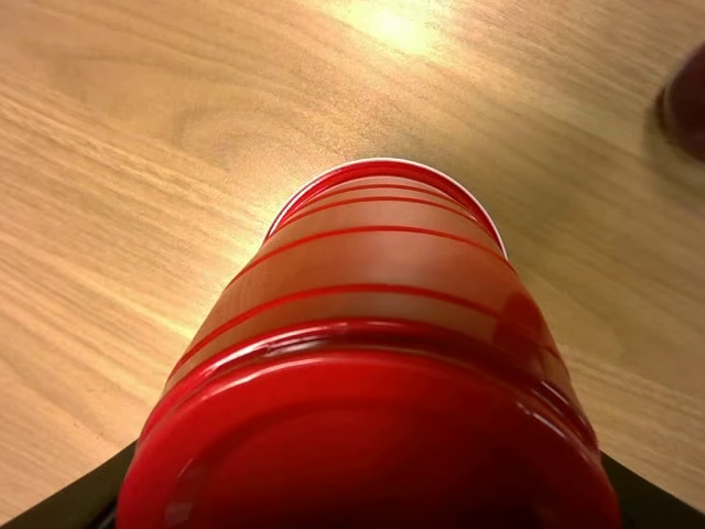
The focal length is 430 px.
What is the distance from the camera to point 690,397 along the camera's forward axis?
18.0 centimetres

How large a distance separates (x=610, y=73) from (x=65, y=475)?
32.3cm

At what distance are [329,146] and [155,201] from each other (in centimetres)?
8.5

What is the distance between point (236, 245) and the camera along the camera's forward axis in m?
0.197

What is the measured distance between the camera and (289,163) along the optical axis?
188mm

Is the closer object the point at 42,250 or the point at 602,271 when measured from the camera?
the point at 602,271

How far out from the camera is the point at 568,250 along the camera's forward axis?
0.178m

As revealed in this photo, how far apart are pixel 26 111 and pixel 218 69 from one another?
0.097 meters

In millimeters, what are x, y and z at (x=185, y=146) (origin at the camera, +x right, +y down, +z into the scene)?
(-77, -52, 193)

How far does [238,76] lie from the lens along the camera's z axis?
0.606ft

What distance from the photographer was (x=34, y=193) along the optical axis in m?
0.206

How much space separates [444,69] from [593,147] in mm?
67

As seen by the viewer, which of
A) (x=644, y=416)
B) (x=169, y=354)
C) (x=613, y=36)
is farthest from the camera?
(x=169, y=354)

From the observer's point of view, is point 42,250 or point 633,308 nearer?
point 633,308

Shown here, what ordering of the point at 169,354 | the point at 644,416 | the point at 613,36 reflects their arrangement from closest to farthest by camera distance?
the point at 613,36, the point at 644,416, the point at 169,354

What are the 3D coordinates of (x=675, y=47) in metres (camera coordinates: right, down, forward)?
(0.121, -0.081, 0.161)

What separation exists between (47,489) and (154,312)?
12.5cm

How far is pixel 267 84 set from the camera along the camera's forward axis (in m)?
0.184

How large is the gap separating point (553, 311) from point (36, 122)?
0.250 m

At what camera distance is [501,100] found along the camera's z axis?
17.2 cm

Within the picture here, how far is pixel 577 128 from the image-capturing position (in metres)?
0.170

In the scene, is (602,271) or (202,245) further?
(202,245)

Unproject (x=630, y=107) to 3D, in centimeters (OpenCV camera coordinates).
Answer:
(10.7, -6.1, 16.7)
